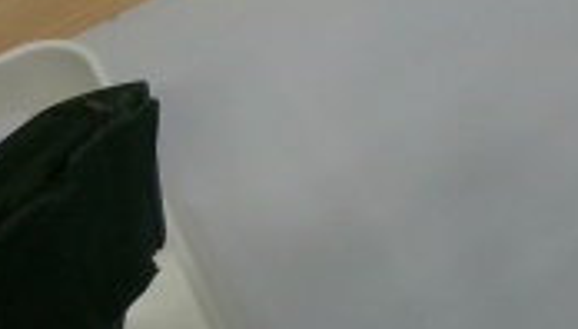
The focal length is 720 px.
The distance between the lens and pixel (566, 247) is 26 cm.
Along the camera's viewing axis, pixel (307, 267) is 28 cm out.
Judging by eye, pixel (117, 101) is 9 cm from the camera.
Pixel (254, 18) lies at roughly 35 cm from the camera.
